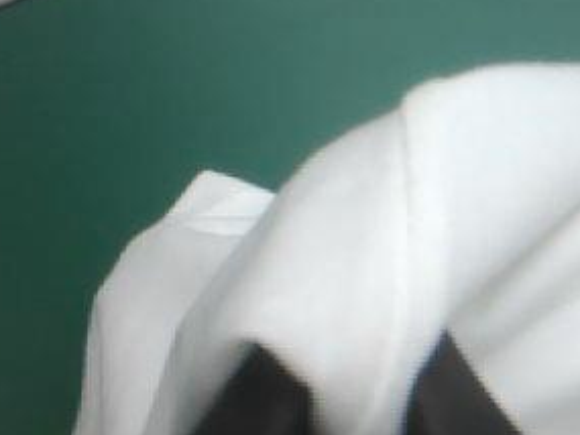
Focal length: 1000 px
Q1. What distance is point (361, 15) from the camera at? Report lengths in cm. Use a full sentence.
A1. Point (361, 15) appears at a camera distance of 28 cm.

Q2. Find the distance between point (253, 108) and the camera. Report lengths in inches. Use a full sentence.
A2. From where the picture was taken, point (253, 108) is about 11 in away.

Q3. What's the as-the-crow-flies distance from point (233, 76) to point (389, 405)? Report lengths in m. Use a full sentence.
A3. The direct distance between point (233, 76) and point (389, 405) works out to 0.18 m.

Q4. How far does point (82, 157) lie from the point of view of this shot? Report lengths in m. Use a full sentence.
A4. The distance between the lens and point (82, 157) is 0.27 m.

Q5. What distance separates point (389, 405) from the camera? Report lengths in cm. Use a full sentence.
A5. The distance between the lens and point (389, 405) is 11 cm.

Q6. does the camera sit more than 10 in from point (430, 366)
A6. No

